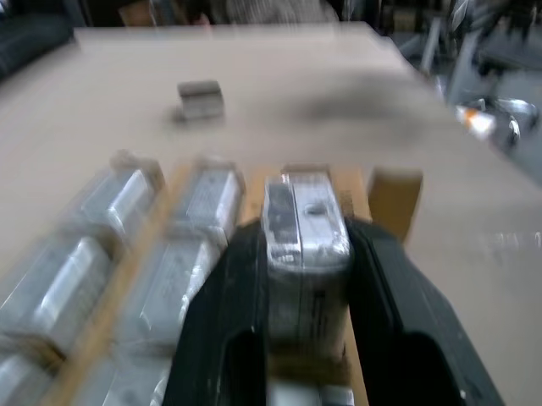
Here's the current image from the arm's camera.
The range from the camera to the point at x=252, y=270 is 72 millimetres.
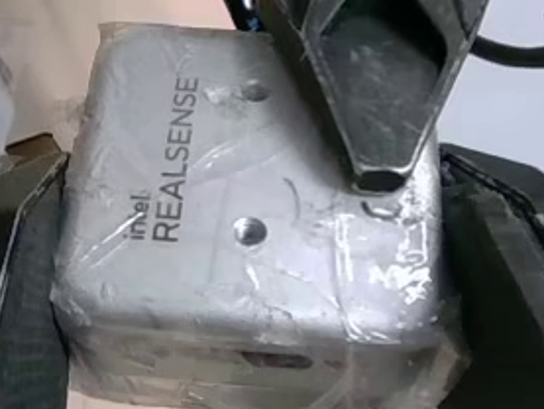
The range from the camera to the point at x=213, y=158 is 89 millimetres.
